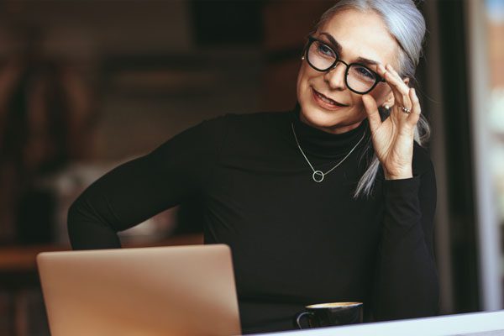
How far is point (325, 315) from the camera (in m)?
1.680
